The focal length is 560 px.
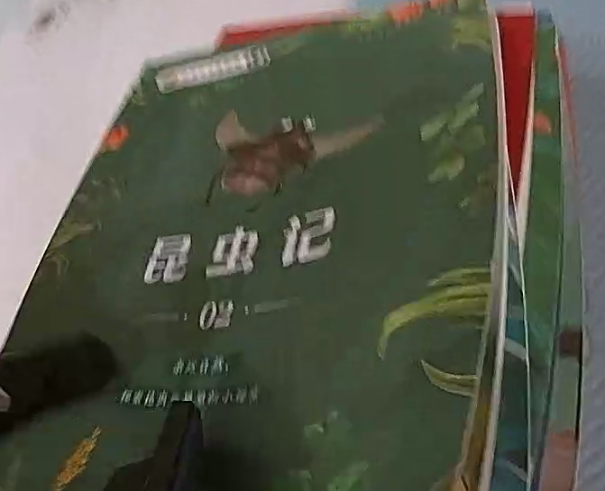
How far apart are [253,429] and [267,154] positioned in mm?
87

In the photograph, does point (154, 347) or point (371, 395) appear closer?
point (371, 395)

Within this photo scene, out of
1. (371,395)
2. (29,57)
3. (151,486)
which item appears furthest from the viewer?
(29,57)

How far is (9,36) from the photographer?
1.693 feet

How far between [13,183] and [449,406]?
1.235ft

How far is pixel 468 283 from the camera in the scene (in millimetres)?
116

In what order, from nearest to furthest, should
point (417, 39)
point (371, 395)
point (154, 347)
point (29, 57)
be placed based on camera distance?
point (371, 395)
point (154, 347)
point (417, 39)
point (29, 57)

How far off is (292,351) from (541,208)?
0.294 ft

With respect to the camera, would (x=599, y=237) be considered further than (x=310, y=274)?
Yes

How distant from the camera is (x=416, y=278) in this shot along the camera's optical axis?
12.2cm

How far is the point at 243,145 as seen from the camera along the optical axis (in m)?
0.18

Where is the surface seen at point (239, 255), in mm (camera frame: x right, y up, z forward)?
(-17, -3, 146)

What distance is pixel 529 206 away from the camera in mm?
160

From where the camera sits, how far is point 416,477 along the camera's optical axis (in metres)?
0.09

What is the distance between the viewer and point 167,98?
219 mm

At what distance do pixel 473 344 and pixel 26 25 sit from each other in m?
0.58

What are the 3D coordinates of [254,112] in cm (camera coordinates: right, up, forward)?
(-1.6, 4.5, 18.6)

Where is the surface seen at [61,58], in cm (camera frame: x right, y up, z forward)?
(-21.0, 16.9, 44.3)

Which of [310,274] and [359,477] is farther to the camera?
[310,274]

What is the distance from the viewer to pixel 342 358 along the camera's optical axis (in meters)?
0.12

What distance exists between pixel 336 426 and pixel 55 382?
0.234ft

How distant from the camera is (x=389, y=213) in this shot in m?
0.14
